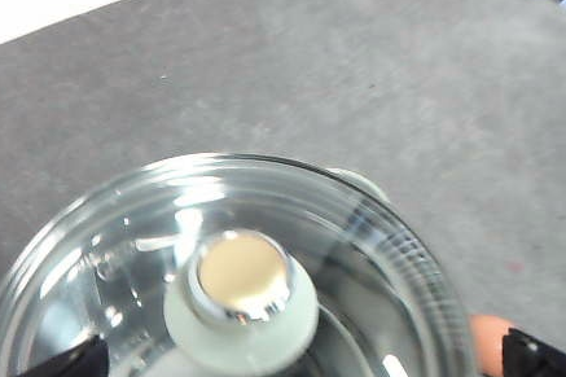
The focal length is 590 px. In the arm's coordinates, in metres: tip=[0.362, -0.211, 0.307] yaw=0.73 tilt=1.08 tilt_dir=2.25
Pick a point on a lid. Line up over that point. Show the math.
Lid: at (233, 363)
Where the gripper would land: below the picture
Offset right in the picture ≈ -0.020 m
Offset up in the picture ≈ 0.061 m
Picture right, in the arm's axes = (cos(yaw), sin(yaw)) = (cos(0.73), sin(0.73)) = (0.745, 0.667)
Picture up, in the arm's axes = (-sin(yaw), cos(yaw)) = (-0.667, 0.745)
Move = offset right × picture right + offset up × picture up = -0.020 × (0.745, 0.667) + 0.061 × (-0.667, 0.745) = (-0.056, 0.032) m
New position = tip + move = (0.362, -0.211) + (-0.056, 0.032) = (0.306, -0.179) m
Length of the move = √((-0.056)² + 0.032²) = 0.064 m
Lined up to begin with (within 0.02 m)? 0.064 ≥ 0.02, so no
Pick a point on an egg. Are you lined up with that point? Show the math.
Egg: at (490, 343)
Where the gripper would land: below the picture
Offset right in the picture ≈ 0.165 m
Offset up in the picture ≈ 0.161 m
Picture right, in the arm's axes = (cos(yaw), sin(yaw)) = (cos(0.73), sin(0.73)) = (0.745, 0.667)
Picture up, in the arm's axes = (-sin(yaw), cos(yaw)) = (-0.667, 0.745)
Move = offset right × picture right + offset up × picture up = 0.165 × (0.745, 0.667) + 0.161 × (-0.667, 0.745) = (0.016, 0.230) m
New position = tip + move = (0.362, -0.211) + (0.016, 0.230) = (0.378, 0.019) m
Length of the move = √(0.016² + 0.230²) = 0.231 m
Lined up (within 0.02 m)? 0.231 ≥ 0.02, so no
